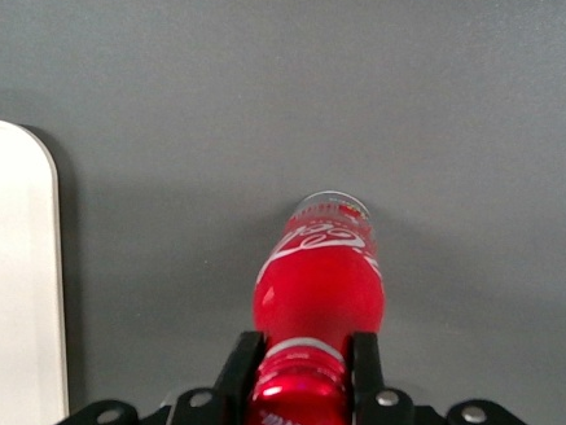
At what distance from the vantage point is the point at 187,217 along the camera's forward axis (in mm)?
302

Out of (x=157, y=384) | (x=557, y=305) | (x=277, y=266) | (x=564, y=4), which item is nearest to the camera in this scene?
(x=277, y=266)

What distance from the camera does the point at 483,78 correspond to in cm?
26.4

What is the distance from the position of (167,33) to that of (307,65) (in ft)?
0.265

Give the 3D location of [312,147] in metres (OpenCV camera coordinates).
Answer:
(0.017, -0.037, 0.284)

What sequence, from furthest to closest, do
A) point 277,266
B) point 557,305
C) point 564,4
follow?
point 557,305 > point 564,4 > point 277,266

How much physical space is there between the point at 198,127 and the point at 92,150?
65 millimetres

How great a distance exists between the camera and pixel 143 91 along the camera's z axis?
29.1cm

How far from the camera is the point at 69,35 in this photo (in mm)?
290

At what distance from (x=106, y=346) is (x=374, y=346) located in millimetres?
234

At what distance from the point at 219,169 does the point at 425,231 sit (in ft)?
0.409

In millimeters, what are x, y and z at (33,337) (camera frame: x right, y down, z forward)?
(-154, 77, 328)

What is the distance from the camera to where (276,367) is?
12.9 centimetres

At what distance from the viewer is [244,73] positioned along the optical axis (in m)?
0.281

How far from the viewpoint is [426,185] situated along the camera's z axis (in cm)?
28.0

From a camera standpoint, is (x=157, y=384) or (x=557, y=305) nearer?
(x=557, y=305)

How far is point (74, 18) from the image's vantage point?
28.8cm

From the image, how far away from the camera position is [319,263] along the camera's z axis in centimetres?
18.1

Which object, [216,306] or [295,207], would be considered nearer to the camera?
[295,207]

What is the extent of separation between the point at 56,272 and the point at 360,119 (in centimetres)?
20.4

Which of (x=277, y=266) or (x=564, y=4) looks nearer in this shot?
(x=277, y=266)

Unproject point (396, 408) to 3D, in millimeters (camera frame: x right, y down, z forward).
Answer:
(24, 41, 104)

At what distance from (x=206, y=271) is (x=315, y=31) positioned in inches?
6.03
